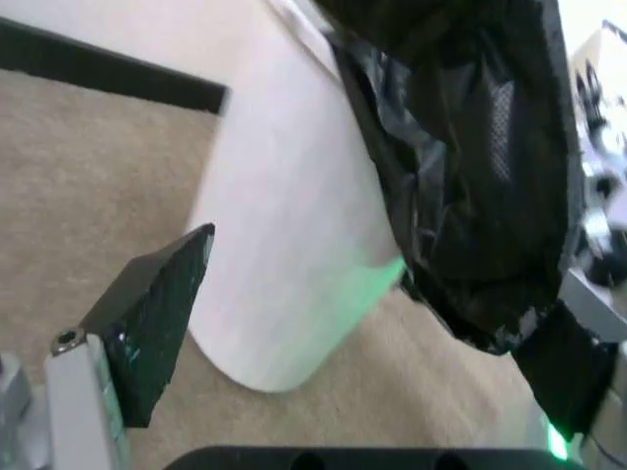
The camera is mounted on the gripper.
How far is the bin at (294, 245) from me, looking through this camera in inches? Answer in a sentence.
I'd say 10.4in.

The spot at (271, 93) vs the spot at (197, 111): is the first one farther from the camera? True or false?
false

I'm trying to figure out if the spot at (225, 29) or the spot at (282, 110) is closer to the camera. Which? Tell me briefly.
The spot at (282, 110).

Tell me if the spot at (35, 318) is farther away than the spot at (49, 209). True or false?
false

